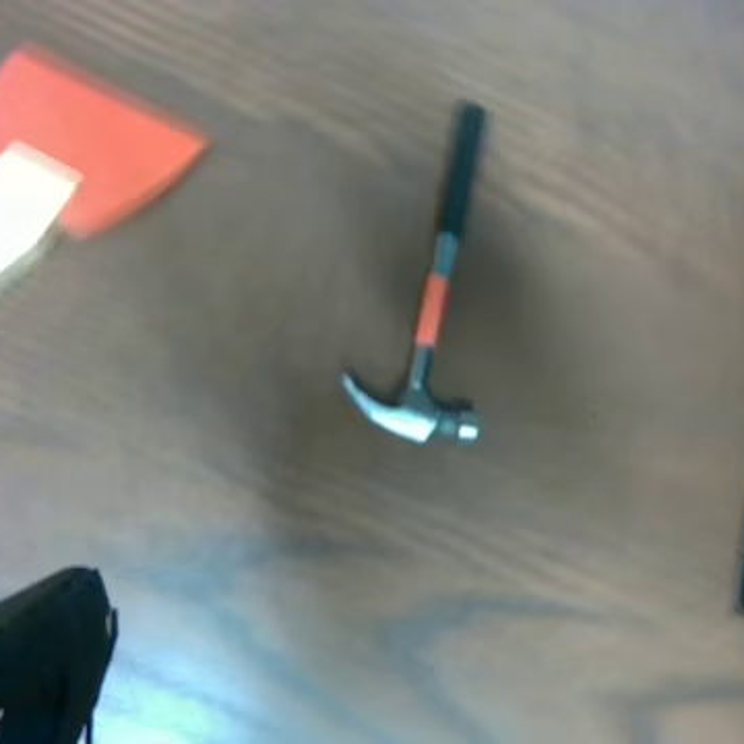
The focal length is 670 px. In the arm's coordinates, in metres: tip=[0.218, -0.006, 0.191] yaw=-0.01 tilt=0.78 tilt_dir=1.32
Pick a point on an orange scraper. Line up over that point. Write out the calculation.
Orange scraper: at (83, 153)
Where the gripper would land: (326, 588)
Gap right in the image ≈ -0.121 m
Gap up in the image ≈ 0.187 m
Image right, in the arm's axes = (cos(yaw), sin(yaw)) = (cos(-0.01), sin(-0.01)) = (1.000, -0.010)
Image up, in the arm's axes = (-sin(yaw), cos(yaw)) = (0.010, 1.000)
Move = gap right × image right + gap up × image up = -0.121 × (1.000, -0.010) + 0.187 × (0.010, 1.000) = (-0.119, 0.188) m
New position = tip + move = (0.218, -0.006) + (-0.119, 0.188) = (0.099, 0.182) m
Length of the move = √((-0.119)² + 0.188²) = 0.222 m
Lined up already (within 0.02 m)? 0.222 ≥ 0.02, so no
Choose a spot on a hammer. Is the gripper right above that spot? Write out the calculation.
Hammer: at (422, 416)
Where the gripper would land: (326, 588)
Gap right in the image ≈ 0.037 m
Gap up in the image ≈ 0.073 m
Image right, in the arm's axes = (cos(yaw), sin(yaw)) = (cos(-0.01), sin(-0.01)) = (1.000, -0.010)
Image up, in the arm's axes = (-sin(yaw), cos(yaw)) = (0.010, 1.000)
Move = gap right × image right + gap up × image up = 0.037 × (1.000, -0.010) + 0.073 × (0.010, 1.000) = (0.038, 0.073) m
New position = tip + move = (0.218, -0.006) + (0.038, 0.073) = (0.256, 0.067) m
Length of the move = √(0.038² + 0.073²) = 0.082 m
Lined up (within 0.02 m)? 0.082 ≥ 0.02, so no
